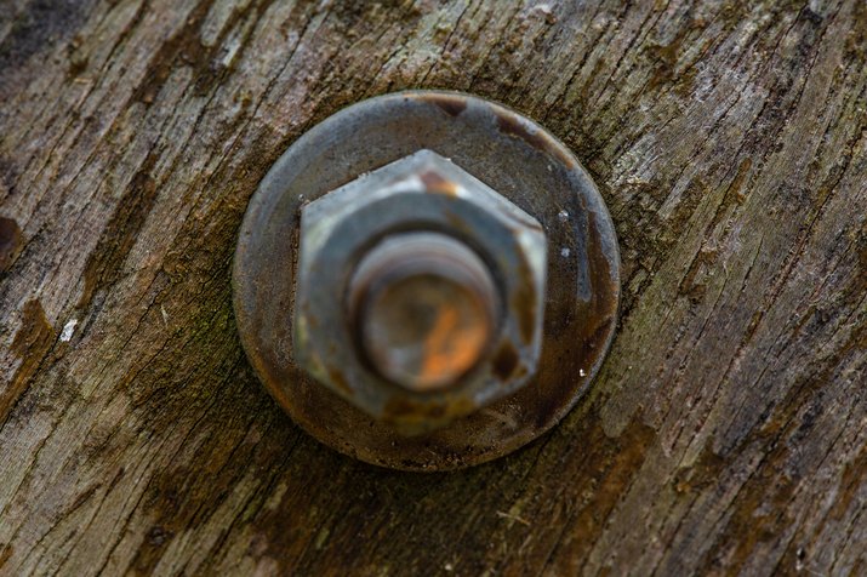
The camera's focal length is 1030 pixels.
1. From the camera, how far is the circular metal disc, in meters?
0.097 meters.
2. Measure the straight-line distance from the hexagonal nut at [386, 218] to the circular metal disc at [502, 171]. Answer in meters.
0.019 meters.
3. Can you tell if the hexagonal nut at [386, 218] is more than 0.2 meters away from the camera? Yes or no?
No.
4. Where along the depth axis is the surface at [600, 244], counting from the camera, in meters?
0.096 meters.
